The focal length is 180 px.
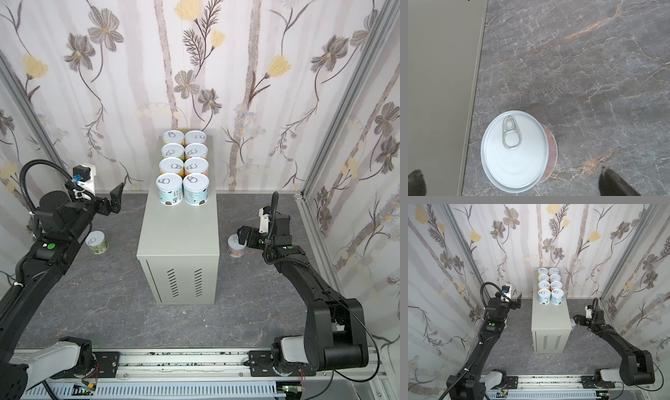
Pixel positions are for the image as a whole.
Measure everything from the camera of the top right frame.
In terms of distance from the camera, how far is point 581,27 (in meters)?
0.277

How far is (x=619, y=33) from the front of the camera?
0.261 metres

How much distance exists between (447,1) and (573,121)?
237mm

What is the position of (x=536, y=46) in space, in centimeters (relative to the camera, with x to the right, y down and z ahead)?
(-0.5, -8.0, 28.7)

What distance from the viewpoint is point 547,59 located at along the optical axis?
10.90 inches

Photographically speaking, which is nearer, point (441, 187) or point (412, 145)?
point (412, 145)

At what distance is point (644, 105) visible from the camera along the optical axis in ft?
0.761

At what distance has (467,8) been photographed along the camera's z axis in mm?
276

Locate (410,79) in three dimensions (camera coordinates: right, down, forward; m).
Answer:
(-0.139, -0.019, 0.172)

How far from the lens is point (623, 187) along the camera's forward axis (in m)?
0.085

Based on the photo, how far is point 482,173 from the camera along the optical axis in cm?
25.3

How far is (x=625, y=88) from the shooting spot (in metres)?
0.241

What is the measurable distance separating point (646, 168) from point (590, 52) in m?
0.143

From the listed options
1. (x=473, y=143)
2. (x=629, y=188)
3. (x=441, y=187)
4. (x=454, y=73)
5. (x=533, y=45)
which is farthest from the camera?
(x=533, y=45)

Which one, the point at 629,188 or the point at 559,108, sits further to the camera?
the point at 559,108

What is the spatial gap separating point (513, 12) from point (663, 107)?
264 millimetres

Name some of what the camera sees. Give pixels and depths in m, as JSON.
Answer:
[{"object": "pink can", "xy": [515, 151], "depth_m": 0.190}, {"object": "floor", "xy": [635, 65], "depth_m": 0.246}]

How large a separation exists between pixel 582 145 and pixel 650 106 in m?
0.087
